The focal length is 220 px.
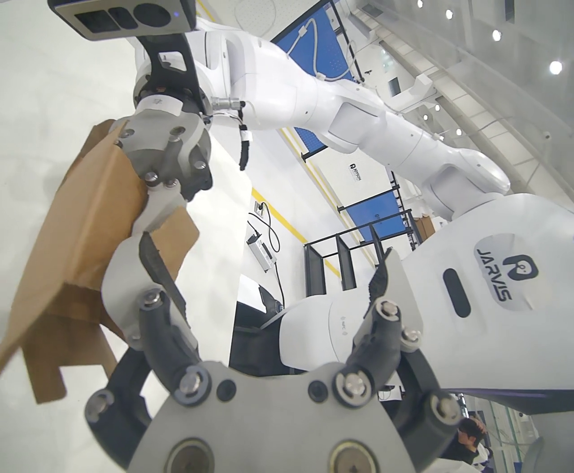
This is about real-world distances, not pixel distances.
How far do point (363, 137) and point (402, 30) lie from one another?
21.532ft

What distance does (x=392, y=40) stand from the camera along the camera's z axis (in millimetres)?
4559

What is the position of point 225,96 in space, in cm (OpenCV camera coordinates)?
(-5.5, -16.3, 23.8)

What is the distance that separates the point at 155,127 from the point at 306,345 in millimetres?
522

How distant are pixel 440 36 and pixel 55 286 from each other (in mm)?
6453

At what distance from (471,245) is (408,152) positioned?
196 mm

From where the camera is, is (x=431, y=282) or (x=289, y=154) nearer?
(x=431, y=282)

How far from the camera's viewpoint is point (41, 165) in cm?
25.7

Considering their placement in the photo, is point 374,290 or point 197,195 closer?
point 374,290

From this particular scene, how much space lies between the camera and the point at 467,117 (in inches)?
146.58

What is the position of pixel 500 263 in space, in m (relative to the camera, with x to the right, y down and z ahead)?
(0.281, 0.029, 0.249)

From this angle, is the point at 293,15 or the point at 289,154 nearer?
the point at 293,15

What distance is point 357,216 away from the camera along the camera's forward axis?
13.440 feet

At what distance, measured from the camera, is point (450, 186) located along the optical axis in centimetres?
39.4

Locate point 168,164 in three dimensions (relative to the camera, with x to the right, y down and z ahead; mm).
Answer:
(-71, -51, 142)

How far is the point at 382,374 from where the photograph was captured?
2.42 inches

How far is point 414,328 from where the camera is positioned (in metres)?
0.079

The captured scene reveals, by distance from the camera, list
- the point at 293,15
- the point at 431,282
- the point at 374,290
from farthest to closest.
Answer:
the point at 293,15 > the point at 431,282 > the point at 374,290

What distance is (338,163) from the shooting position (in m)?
3.494

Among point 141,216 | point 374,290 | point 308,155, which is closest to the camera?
point 374,290

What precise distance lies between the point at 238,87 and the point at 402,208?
4368 millimetres

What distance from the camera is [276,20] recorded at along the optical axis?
211.8cm

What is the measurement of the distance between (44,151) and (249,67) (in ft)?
0.960
